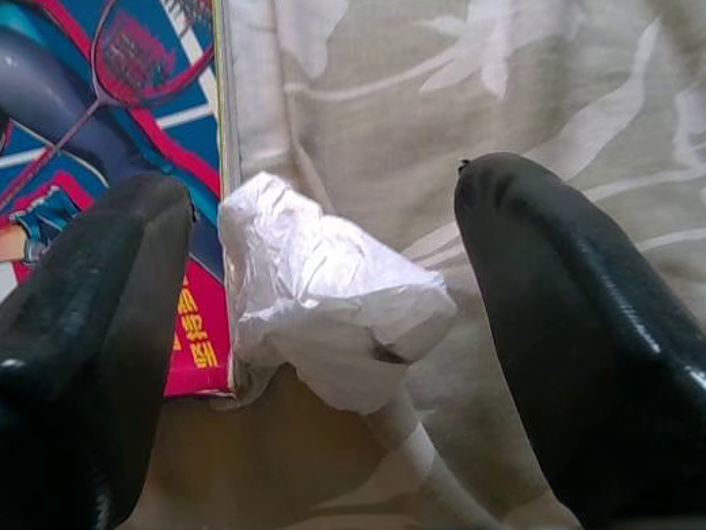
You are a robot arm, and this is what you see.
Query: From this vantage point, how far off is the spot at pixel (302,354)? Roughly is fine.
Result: It's roughly 9 cm from the lens.
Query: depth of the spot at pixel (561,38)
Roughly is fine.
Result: Estimated at 13 cm.
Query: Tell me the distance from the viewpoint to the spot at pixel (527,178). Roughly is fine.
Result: The depth is 8 cm.
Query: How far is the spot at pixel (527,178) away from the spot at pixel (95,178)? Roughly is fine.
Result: roughly 11 cm
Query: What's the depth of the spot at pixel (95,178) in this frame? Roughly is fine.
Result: Roughly 14 cm.
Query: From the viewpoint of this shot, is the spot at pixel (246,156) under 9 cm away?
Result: No.
